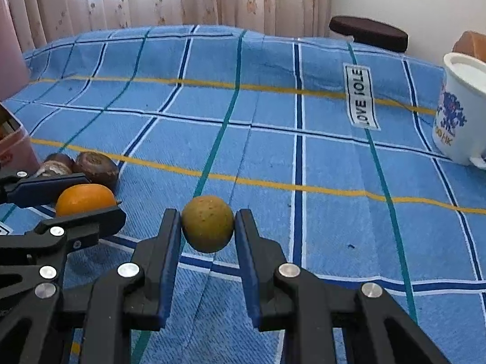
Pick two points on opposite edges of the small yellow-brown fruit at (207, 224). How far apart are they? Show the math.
True size ≈ 2.6 cm
Edges: (207, 195), (207, 253)
Size in the image = 253 - 195 = 58 px
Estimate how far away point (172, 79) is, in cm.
36.9
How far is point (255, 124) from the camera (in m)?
0.28
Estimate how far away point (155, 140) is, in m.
0.27
